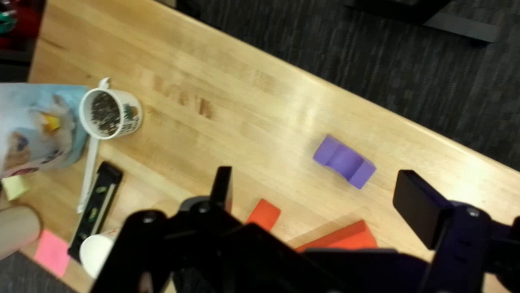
Q1. Grasp planning: width of the purple notched block at (343, 161)?
(A) 12 millimeters
(B) 22 millimeters
(C) 39 millimeters
(D) 7 millimeters
A1. C

Q2. Okay, and how long is the purple notched block at (343, 161)?
(A) 77 millimeters
(B) 112 millimeters
(C) 37 millimeters
(D) 53 millimeters
A2. A

Q3. How far away from the viewer does the purple notched block at (343, 161) sit?
(A) 196 millimeters
(B) 417 millimeters
(C) 92 millimeters
(D) 43 millimeters
A3. B

Q4. Estimate the true distance between the white mug at (131, 114) and the purple notched block at (343, 161).
(A) 333 millimeters
(B) 499 millimeters
A4. A

